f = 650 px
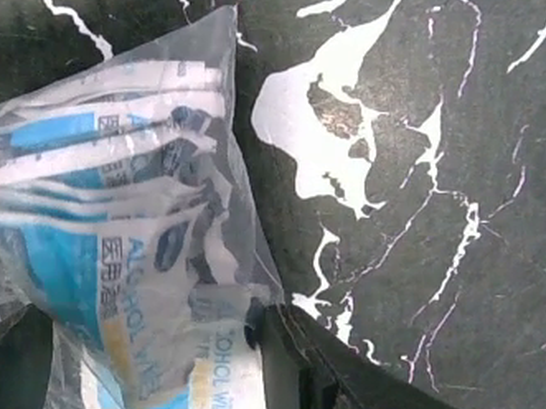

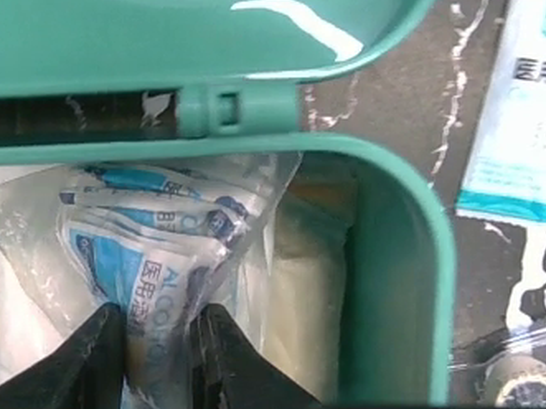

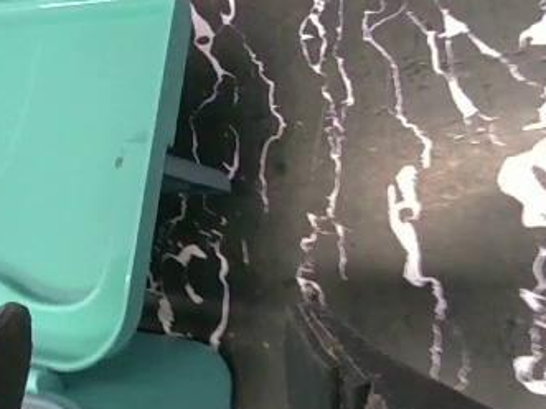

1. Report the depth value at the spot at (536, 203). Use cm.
27.7 cm
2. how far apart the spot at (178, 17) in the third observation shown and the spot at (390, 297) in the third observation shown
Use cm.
15.2 cm
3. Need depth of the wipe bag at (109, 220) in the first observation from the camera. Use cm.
11.4 cm
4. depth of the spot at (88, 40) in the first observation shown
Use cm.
12.5 cm
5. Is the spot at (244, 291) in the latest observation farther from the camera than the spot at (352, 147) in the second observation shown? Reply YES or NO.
YES
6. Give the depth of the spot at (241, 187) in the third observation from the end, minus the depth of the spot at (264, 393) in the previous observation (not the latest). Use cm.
4.4 cm
